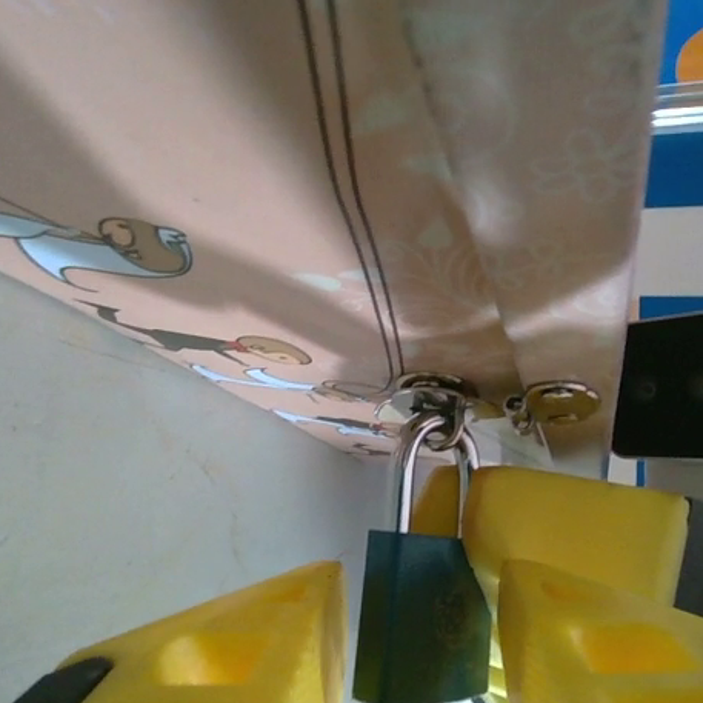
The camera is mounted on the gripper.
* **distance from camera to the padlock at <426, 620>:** 9.1 cm
